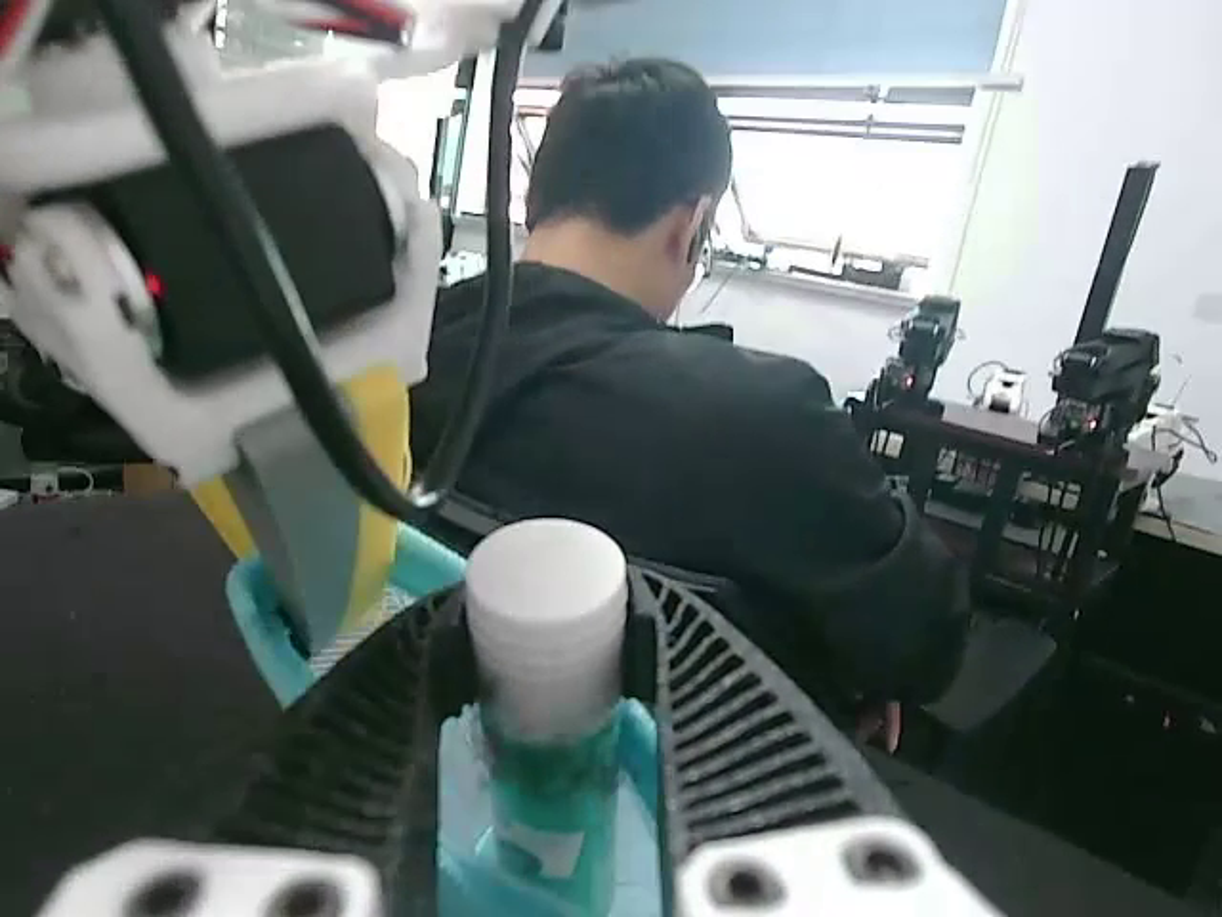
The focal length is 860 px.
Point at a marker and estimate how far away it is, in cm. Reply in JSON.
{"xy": [548, 598], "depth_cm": 11.5}
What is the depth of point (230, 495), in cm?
14.6
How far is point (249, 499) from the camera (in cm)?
14.0
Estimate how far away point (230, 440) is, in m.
0.128
